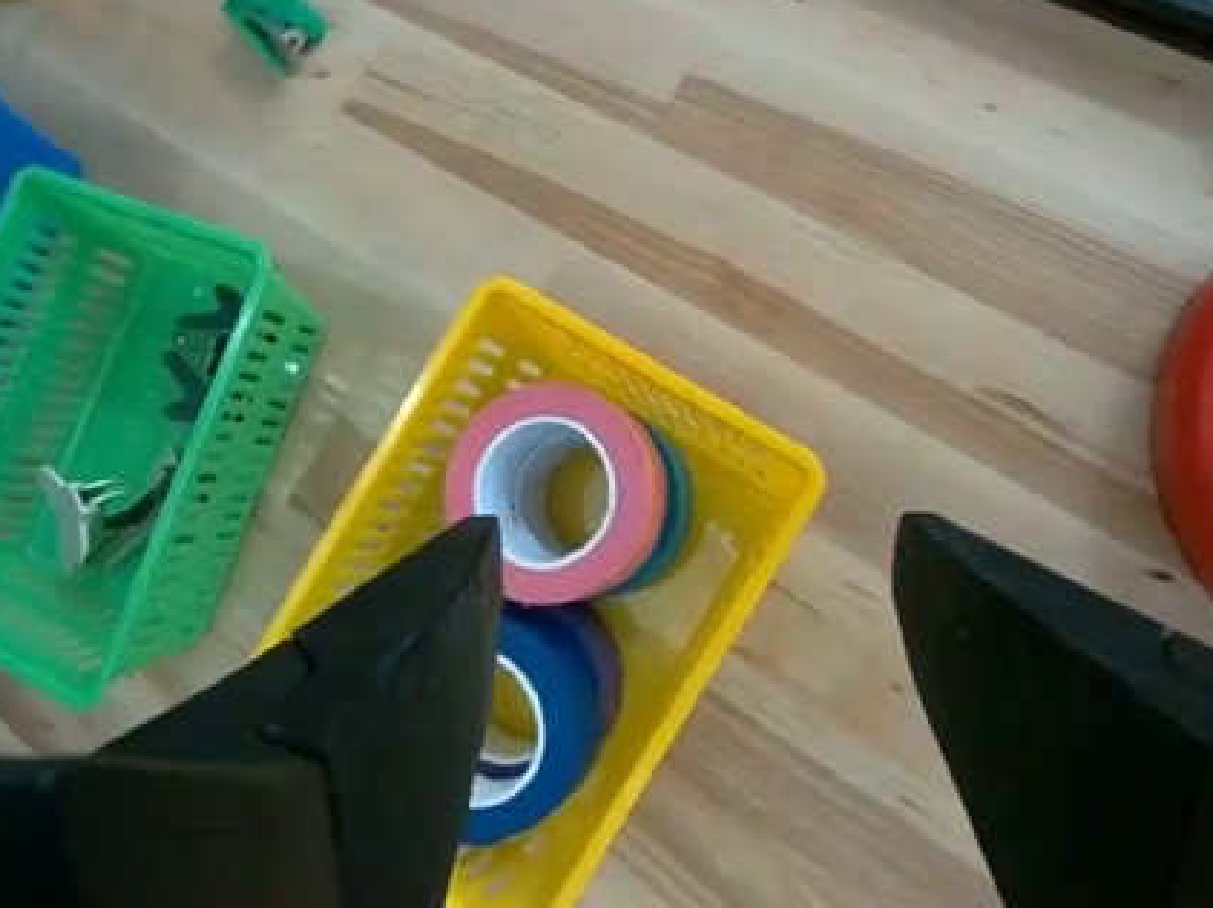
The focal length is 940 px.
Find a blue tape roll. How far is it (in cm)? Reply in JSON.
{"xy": [513, 803], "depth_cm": 24.7}
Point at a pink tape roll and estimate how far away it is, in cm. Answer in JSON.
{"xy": [553, 420], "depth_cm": 26.0}
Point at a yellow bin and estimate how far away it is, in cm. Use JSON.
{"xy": [521, 343], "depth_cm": 29.1}
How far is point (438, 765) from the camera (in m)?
0.08
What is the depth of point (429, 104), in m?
0.35
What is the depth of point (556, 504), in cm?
30.9
